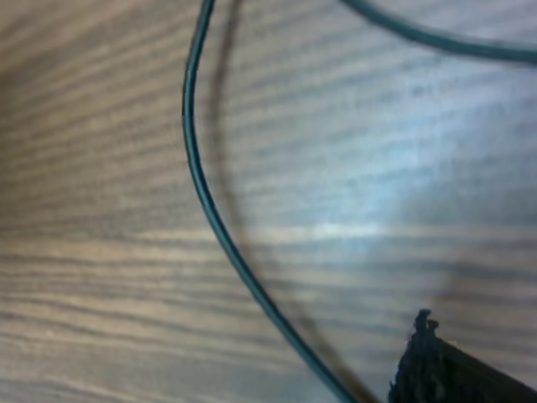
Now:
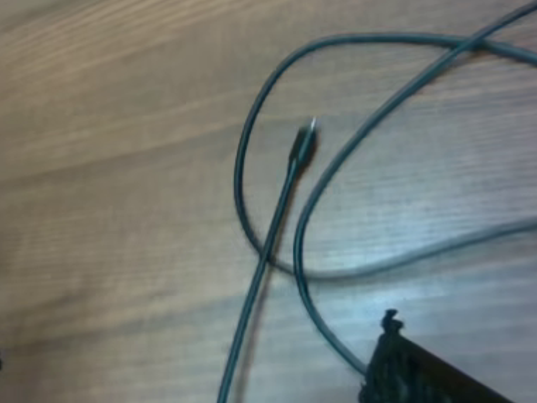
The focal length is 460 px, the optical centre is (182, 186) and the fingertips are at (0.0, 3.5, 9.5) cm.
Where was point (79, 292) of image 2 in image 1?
[30, 12]
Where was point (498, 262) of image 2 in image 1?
out of view
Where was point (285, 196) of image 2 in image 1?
out of view
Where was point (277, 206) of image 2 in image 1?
out of view
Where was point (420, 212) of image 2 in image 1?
out of view
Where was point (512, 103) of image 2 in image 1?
out of view
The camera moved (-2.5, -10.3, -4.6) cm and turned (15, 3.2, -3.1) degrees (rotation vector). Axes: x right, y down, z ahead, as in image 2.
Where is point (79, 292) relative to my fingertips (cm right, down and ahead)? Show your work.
Same point in image 1: (30, 12)
Lens distortion: small
Corrected for the turn = (30, 12) rotated by (-15, -3.2, 3.1) degrees = (18, 130)
Disparity in y = 130 - 292 = -162 px
Pixels from centre = 130 - 186 = -56 px
Depth = (focal length * move down - pixels from centre * move ahead) / disparity = (460 * (-10.3) - (-56) * (-4.6)) / (-162) = (-4738 - 257.6) / (-162) = -4995.6 / (-162) = 30.8 cm
Right of the camera = (x - centre x) * depth / focal length = (79 - 182) * 30.8 / 460 = -6.9 cm
Down from the camera = (y - centre y) * depth / focal length = (292 - 186) * 30.8 / 460 = 7.1 cm
Offset = (right, down, depth) - fingertips = (-6.9, 7.1, 30.8) - (0.0, 3.5, 9.5) = (-6.9, 3.6, 21.3) cm
Is that point where the fingertips would close? no
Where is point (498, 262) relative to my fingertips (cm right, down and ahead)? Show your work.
Same point in image 1: out of view, so can't triangulate
Depth ≈ 21.9 cm
Right of the camera ≈ 15.3 cm
Down from the camera ≈ 3.7 cm
Offset = (right, down, depth) - fingertips = (15.3, 3.7, 21.9) - (0.0, 3.5, 9.5) = (15.3, 0.2, 12.4) cm
Is that point where the fingertips would close? no
